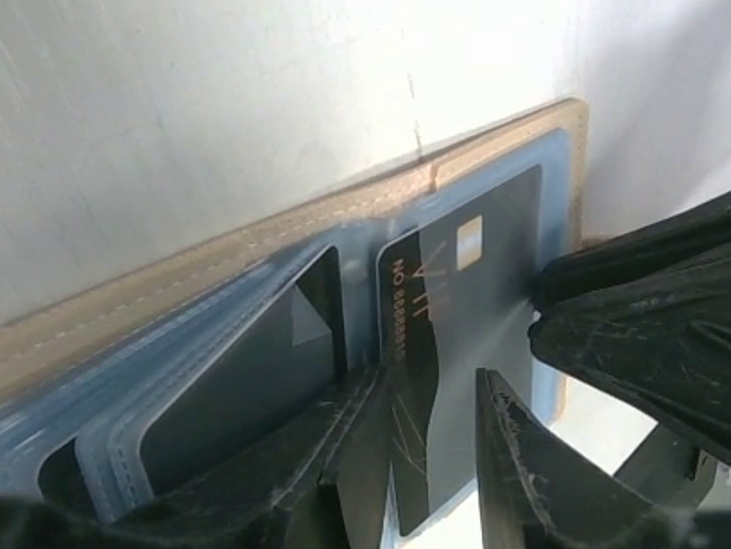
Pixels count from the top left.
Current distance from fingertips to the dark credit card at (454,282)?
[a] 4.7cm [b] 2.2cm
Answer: b
